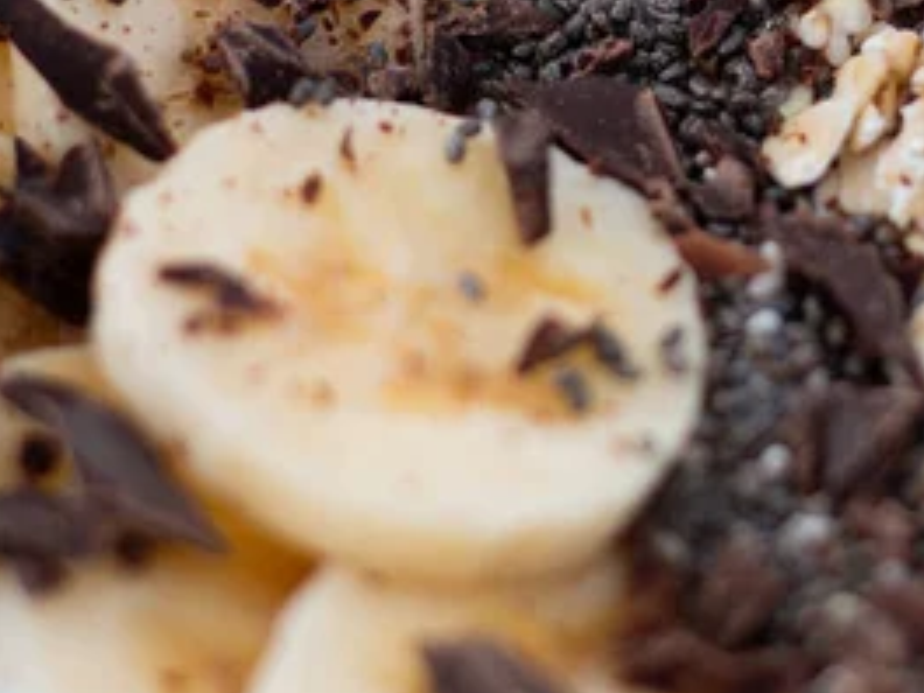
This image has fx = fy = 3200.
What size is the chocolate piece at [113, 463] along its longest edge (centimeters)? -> 1.4 centimeters
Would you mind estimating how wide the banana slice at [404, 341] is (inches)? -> 1.2 inches
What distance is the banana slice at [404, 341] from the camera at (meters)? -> 0.167 meters
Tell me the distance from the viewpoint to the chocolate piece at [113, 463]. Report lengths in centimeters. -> 16.2 centimeters
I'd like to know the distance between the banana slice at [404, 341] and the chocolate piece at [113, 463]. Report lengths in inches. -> 0.6 inches
